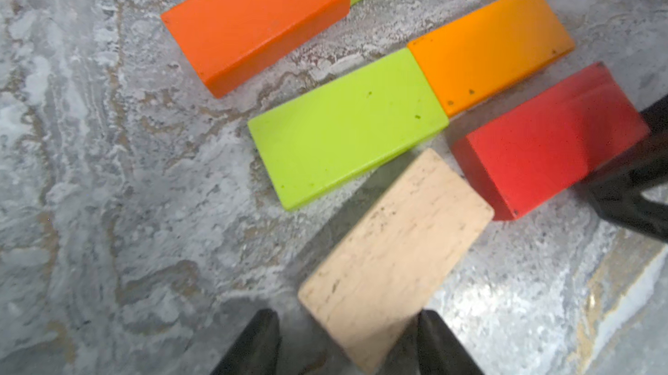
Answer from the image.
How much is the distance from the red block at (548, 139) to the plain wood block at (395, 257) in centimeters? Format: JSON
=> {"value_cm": 5.6}
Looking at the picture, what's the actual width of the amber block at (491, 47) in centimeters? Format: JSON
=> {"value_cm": 2.6}
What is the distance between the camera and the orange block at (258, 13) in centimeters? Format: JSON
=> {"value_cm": 9.6}
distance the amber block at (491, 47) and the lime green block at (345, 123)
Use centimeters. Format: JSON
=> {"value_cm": 5.4}
